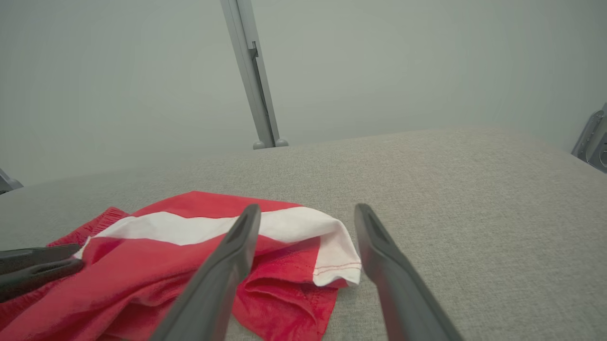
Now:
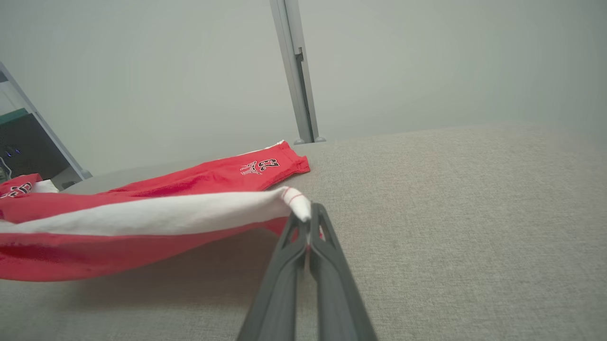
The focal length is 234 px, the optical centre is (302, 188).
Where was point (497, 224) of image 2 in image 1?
[464, 252]
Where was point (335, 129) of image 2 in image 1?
[297, 131]
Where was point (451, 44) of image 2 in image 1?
[411, 44]
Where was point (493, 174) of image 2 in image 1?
[456, 187]
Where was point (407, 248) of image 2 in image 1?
[361, 290]
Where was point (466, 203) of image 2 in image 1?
[429, 225]
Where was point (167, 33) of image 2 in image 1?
[100, 23]
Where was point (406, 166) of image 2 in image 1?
[364, 178]
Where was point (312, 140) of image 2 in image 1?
[273, 143]
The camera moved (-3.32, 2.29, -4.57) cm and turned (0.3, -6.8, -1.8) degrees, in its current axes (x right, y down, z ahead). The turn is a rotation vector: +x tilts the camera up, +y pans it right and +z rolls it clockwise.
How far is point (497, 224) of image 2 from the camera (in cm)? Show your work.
In image 1: (464, 252)
Lens distortion: small
With the camera's turn undone = (464, 252) rotated by (-0.3, 6.8, 1.8) degrees = (507, 266)
Disparity in y = 266 - 224 = 42 px
Pixels from centre = 266 - 188 = 78 px
Depth = (focal length * move down - pixels from centre * move ahead) / disparity = (234 * 2.29 - 78 * (-4.57)) / 42 = (535.86 - (-356.46)) / 42 = 892.32 / 42 = 21.2 cm
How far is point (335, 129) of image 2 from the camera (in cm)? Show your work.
In image 1: (297, 131)
Lens distortion: small
With the camera's turn undone = (297, 131) rotated by (-0.3, 6.8, 1.8) degrees = (327, 132)
Disparity in x = 327 - 335 = -8 px, too small to triangulate
Depth by eye: about 75.9 cm
